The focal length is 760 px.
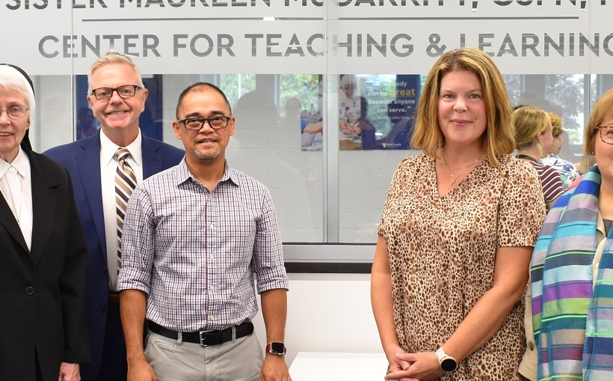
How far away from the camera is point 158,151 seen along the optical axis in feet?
9.47

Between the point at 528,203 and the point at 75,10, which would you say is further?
the point at 75,10

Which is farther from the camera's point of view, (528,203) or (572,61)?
(572,61)

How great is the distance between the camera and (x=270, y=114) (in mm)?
4032

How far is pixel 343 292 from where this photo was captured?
3560 millimetres

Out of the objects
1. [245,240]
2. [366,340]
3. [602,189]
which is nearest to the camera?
[602,189]

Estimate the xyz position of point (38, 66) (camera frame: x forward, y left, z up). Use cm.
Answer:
(414, 144, 66)

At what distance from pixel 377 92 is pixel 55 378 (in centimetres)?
228

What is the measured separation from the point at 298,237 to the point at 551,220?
206 cm

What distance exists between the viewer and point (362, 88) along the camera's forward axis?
13.1 feet

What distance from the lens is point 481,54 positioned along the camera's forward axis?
213cm

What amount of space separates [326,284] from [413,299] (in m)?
1.42

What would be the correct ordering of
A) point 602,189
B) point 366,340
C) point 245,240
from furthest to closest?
point 366,340 > point 245,240 > point 602,189

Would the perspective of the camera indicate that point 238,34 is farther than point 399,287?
Yes

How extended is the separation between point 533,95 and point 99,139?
7.30 ft

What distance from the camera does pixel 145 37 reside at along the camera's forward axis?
4.08 meters

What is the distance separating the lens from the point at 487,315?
2.03m

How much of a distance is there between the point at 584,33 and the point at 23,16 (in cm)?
296

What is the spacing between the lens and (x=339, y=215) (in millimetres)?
3961

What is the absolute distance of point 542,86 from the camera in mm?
3905

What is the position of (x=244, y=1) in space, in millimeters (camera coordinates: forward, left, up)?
(4030, 323, 992)

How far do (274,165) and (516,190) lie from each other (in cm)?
208

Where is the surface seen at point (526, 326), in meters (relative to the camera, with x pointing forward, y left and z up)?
(2.09, -0.61, -0.38)
